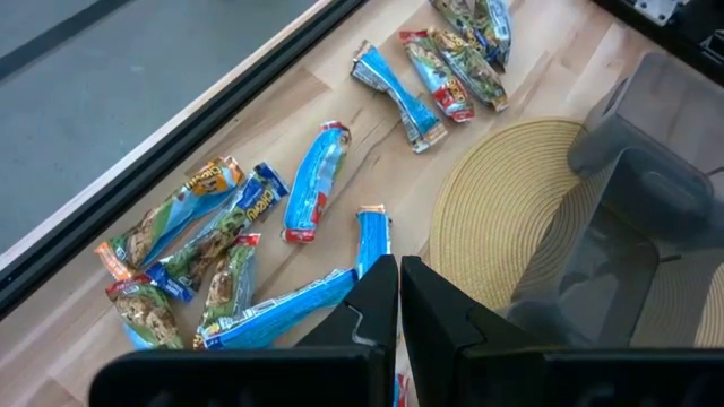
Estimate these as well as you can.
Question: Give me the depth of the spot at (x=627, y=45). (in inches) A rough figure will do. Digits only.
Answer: 20

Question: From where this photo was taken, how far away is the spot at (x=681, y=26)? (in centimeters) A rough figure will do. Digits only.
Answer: 51

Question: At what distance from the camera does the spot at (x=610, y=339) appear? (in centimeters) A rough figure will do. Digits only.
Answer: 36

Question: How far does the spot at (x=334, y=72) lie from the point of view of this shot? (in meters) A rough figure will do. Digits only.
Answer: 0.41

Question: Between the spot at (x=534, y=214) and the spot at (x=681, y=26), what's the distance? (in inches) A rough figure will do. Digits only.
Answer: 15

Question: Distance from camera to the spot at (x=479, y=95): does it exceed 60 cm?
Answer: no

